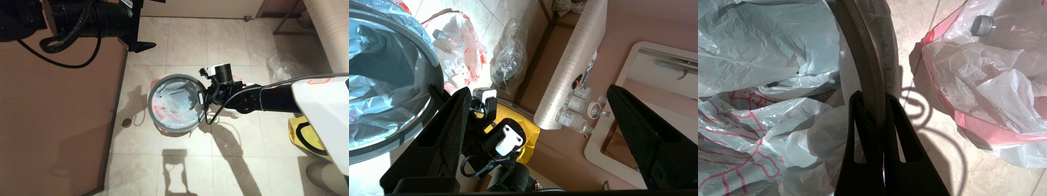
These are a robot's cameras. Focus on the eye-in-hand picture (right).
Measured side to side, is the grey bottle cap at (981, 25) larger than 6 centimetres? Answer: no
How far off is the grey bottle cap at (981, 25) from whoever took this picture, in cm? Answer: approx. 28.8 centimetres
